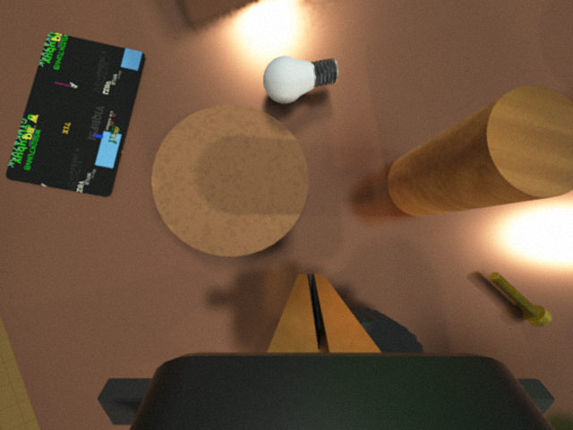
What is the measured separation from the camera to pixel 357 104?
0.162 m

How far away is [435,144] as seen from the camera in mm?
118

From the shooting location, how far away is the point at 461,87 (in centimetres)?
16.9

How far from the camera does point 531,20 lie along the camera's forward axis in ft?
0.588

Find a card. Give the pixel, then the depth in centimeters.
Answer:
(77, 116), 14.5 centimeters

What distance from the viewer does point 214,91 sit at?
6.08 inches

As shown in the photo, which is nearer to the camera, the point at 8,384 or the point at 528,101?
the point at 528,101

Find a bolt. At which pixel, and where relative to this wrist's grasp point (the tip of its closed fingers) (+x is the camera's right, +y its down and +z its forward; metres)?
(529, 311), offset (0.129, 0.025, 0.034)

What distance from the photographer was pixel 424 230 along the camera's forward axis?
0.519 feet

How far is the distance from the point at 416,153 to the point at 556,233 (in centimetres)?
11.7

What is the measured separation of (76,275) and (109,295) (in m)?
0.020

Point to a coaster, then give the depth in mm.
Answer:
(230, 180), 146 mm

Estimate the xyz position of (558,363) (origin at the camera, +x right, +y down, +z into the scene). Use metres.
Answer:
(0.162, 0.089, 0.158)

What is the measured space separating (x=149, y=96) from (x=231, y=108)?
4.7 centimetres

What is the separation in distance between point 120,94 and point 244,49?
7.6 centimetres

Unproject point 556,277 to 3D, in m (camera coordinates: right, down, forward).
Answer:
(0.167, 0.038, 0.163)

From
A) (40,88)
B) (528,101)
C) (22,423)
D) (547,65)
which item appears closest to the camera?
(528,101)

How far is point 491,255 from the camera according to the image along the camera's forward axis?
160mm

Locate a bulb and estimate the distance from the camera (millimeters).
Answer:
[297,77], 137 millimeters

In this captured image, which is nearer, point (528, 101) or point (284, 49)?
point (528, 101)

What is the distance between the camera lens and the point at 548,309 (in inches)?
6.32

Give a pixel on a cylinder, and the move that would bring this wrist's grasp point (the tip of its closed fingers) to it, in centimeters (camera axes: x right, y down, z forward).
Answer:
(491,157), offset (5.8, -5.0, -2.9)
